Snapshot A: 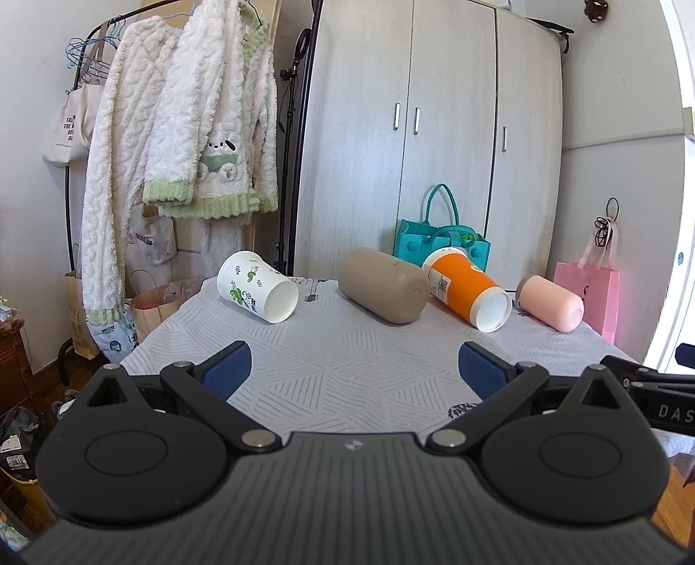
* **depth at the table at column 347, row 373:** 27.6 cm.
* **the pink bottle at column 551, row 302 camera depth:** 41.0 cm.
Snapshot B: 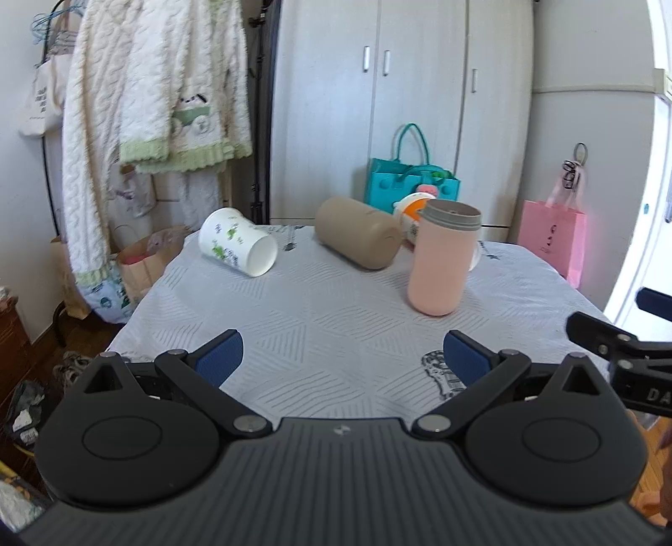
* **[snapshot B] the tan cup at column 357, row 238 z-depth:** 38.3 cm.
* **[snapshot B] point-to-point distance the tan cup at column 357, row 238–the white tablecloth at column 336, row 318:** 11.7 cm.
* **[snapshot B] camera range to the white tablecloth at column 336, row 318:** 30.5 cm.
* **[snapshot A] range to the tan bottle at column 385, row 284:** 37.5 cm.
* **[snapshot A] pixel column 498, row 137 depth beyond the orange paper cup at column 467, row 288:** 66.8 cm.
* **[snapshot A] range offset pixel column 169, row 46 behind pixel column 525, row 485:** 63.6 cm.
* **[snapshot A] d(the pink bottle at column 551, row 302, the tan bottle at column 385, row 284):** 26.0 cm.
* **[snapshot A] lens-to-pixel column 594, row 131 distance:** 90.3 cm.
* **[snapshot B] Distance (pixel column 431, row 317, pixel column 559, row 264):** 84.6 cm.
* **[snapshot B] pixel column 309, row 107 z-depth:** 97.6 cm.
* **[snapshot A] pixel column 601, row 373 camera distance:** 7.5 cm.
